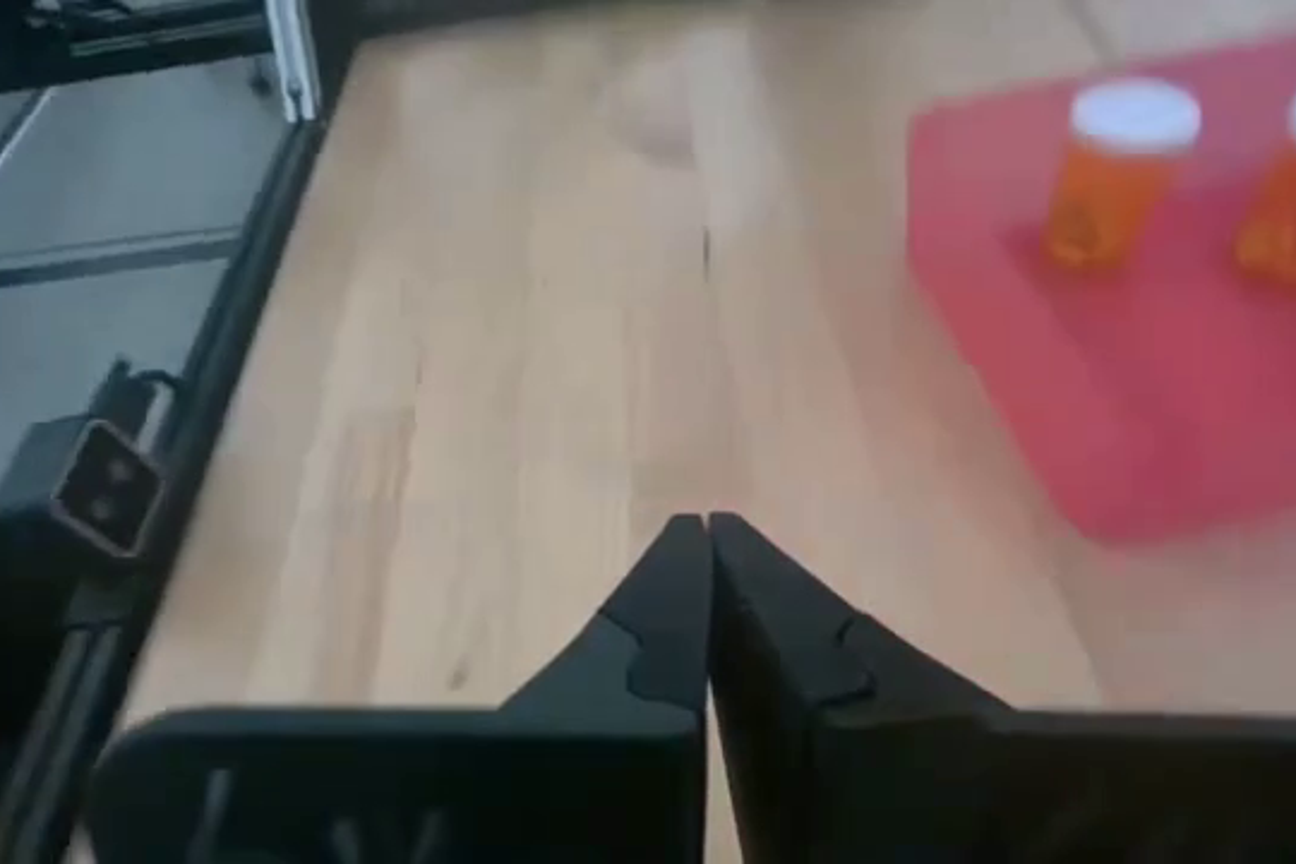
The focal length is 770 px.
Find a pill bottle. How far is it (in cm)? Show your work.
Location: (1136, 118)
Edges: (1102, 267), (1144, 80)
Apparent size = sqrt((1144 - 1102)^2 + (267 - 80)^2) = 192 px
Physical size ≈ 7.7 cm
Depth = focal length * physical size / apparent size = 770 * 7.7 / 192 = 30.9 cm
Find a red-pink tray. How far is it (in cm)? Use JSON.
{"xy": [1198, 416], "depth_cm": 28.9}
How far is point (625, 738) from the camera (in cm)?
3.3
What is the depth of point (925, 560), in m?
0.268
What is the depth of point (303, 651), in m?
0.279
